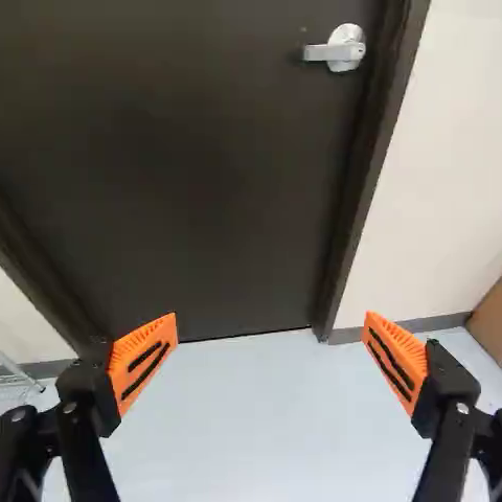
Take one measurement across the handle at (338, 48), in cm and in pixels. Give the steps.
True size: about 11.6 cm
Endpoints: (303, 48), (365, 48)
Size in pixels = 365 - 303 = 62 px
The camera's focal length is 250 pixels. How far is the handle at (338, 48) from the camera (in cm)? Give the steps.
Distance from the camera = focal length * true size / size in pixels = 250 * 11.6 / 62 = 46.8 cm
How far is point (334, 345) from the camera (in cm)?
106.5
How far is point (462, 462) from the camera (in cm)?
8.4
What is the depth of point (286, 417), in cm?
84.1
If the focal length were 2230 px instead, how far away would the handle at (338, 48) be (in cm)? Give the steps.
Distance from the camera = focal length * true size / size in pixels = 2230 * 11.6 / 62 = 417.2 cm
